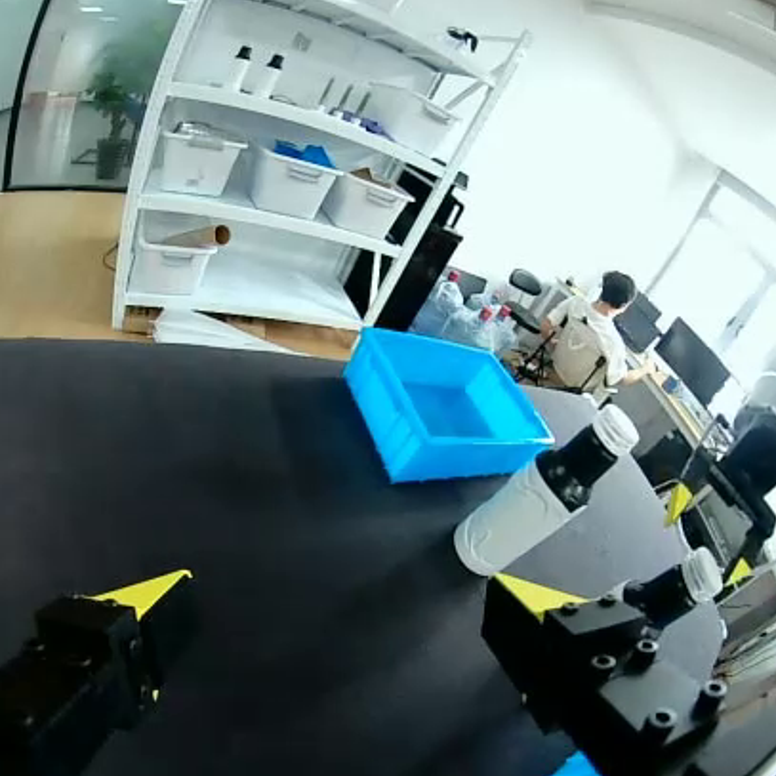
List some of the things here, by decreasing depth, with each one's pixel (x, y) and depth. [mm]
1. computer monitor: [637, 328]; 2017 mm
2. clear plastic water bottle: [447, 298]; 1972 mm
3. white metal shelf: [231, 283]; 1616 mm
4. white plastic storage bin: [355, 203]; 1334 mm
5. white plastic storage bin: [164, 269]; 1328 mm
6. cardboard tube: [216, 235]; 1302 mm
7. white metal shelf: [233, 206]; 1194 mm
8. white plastic storage bin: [279, 183]; 1192 mm
9. white plastic storage bin: [408, 117]; 1109 mm
10. white metal shelf: [325, 122]; 1093 mm
11. white plastic storage bin: [193, 163]; 1067 mm
12. blue plastic bin: [431, 408]; 512 mm
13. white bottle: [540, 498]; 299 mm

